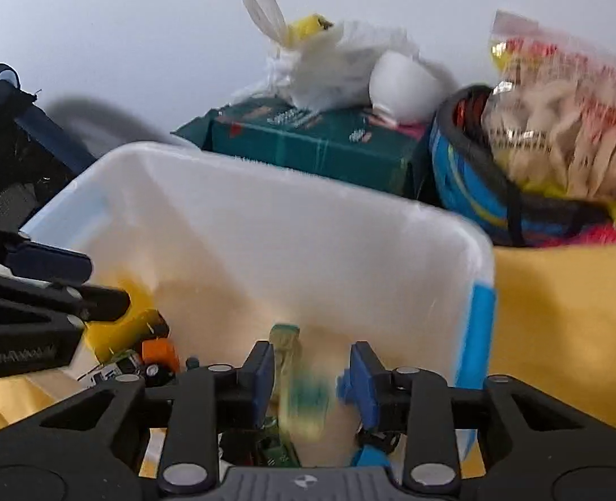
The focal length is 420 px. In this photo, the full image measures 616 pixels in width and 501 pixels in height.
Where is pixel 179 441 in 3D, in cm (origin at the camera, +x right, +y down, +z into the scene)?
(-2.2, 3.3, 6.5)

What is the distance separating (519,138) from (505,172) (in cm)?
3.7

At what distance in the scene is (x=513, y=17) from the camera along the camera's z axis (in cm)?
42.1

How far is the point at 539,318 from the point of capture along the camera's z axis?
0.298 m

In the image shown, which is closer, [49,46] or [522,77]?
[522,77]

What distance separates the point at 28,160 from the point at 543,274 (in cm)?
99.0

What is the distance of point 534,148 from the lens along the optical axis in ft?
1.134

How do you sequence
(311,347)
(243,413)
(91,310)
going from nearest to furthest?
(243,413)
(91,310)
(311,347)

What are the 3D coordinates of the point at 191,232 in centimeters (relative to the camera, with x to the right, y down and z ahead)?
(-8.9, -1.4, 31.3)

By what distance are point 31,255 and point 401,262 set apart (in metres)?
0.206

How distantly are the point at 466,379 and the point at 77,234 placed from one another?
24.8cm

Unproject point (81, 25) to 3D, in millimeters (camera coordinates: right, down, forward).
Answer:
(-484, -479, 715)

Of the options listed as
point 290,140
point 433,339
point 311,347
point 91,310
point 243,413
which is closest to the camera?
point 243,413

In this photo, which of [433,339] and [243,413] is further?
[433,339]

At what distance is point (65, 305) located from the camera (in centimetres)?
14.7

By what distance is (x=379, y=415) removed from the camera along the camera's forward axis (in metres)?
0.093

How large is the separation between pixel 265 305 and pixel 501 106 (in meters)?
0.311

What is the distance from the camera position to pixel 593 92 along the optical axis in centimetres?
33.4

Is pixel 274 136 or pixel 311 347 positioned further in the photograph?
pixel 274 136

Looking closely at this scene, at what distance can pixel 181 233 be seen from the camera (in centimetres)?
31.6

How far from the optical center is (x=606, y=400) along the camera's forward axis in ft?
0.810

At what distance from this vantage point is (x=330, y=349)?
0.305m

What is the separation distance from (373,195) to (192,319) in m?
0.187
